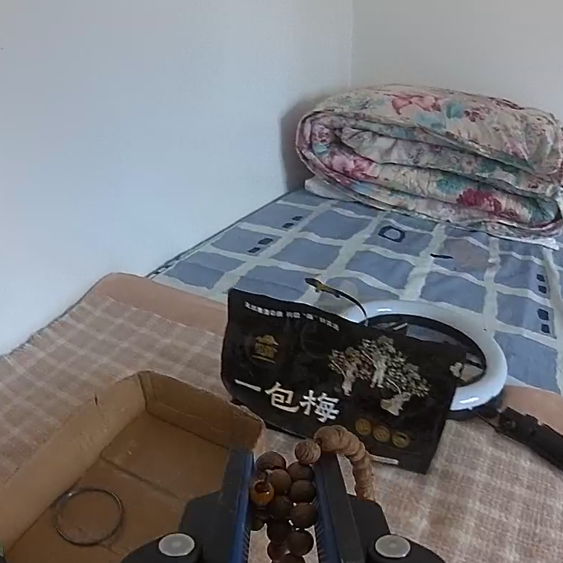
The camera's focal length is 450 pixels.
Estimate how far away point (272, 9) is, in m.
0.857
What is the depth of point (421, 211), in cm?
106.3
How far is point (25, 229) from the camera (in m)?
0.552
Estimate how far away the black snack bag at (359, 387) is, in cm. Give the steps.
Actual size: about 23.3 cm
Endpoints: (222, 350), (448, 411)
Apparent size = sqrt((448 - 222)^2 + (411 - 350)^2) = 234 px
Depth = focal length * actual size / apparent size = 450 * 23.3 / 234 = 44.8 cm
